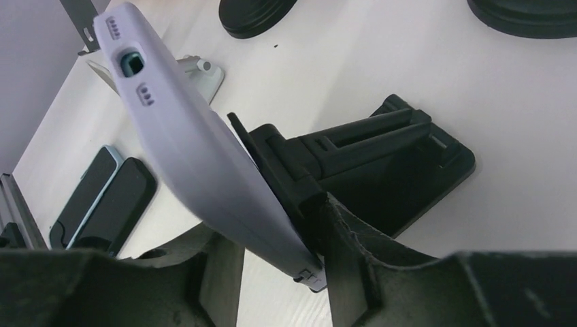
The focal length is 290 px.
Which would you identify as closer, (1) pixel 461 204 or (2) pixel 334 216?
(2) pixel 334 216

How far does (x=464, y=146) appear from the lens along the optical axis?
0.165m

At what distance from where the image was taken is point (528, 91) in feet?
0.535

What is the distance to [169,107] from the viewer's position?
6.5 cm

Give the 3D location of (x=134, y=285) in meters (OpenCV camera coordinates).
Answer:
(-0.022, 0.017, 0.042)

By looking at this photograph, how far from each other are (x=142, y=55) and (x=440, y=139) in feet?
0.508

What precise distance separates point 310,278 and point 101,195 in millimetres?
333

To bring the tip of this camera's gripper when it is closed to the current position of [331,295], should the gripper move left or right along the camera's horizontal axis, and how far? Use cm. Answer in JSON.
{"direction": "right", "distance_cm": 1.7}

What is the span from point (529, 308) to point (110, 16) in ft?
0.327

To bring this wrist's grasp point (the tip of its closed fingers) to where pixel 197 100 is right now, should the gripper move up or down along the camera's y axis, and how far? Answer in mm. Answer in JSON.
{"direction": "up", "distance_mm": 32}

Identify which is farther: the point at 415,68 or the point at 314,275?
the point at 415,68

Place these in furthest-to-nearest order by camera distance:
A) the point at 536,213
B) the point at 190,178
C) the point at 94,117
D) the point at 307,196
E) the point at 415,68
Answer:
the point at 94,117
the point at 415,68
the point at 536,213
the point at 307,196
the point at 190,178

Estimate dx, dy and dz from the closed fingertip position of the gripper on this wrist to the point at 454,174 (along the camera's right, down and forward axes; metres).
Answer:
(0.093, -0.012, 0.010)

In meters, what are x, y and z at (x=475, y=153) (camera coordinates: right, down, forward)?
(0.108, -0.006, 0.167)

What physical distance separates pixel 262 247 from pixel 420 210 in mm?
111

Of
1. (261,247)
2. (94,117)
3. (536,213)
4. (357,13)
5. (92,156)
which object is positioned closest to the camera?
(261,247)

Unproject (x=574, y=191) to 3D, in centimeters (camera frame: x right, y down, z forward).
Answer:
(13.7, 1.3, 13.9)

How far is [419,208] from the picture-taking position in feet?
0.536

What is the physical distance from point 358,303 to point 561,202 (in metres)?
0.139

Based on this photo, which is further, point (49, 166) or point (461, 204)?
point (49, 166)

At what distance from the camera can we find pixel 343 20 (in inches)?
10.01

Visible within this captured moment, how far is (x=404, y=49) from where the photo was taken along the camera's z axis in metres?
0.213

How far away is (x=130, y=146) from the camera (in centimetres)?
37.8

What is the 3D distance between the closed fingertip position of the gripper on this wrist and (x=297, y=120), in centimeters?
10.8

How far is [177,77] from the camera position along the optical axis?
0.071 metres

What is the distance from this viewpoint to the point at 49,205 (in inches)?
17.85

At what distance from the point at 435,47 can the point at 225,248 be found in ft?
0.646
